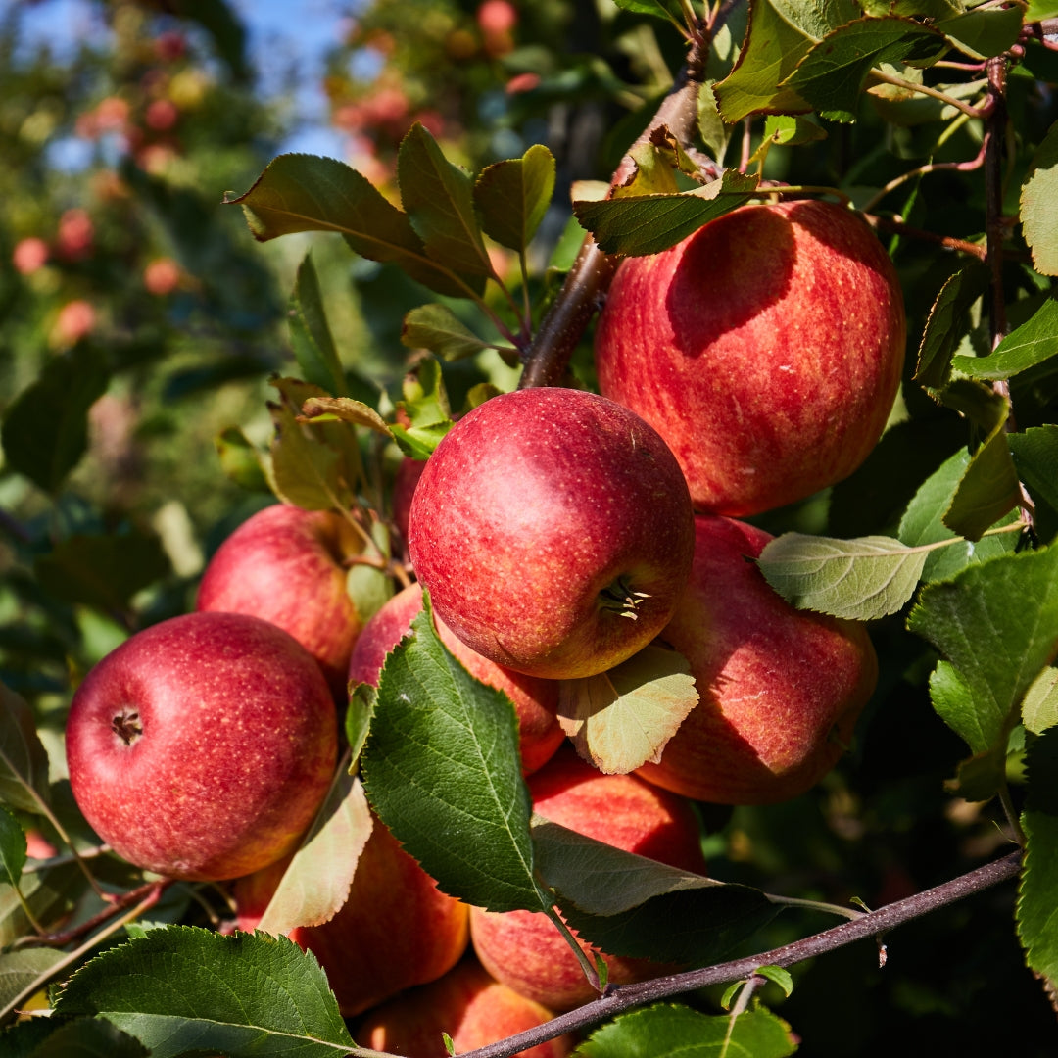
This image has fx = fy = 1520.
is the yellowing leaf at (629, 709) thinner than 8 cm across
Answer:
Yes
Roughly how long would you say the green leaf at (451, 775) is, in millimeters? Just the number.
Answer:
78
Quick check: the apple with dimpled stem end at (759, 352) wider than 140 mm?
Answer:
No
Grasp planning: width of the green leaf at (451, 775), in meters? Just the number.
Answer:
0.04
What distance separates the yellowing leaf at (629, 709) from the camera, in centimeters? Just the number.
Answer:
39
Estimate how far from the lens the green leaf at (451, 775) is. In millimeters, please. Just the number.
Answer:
366
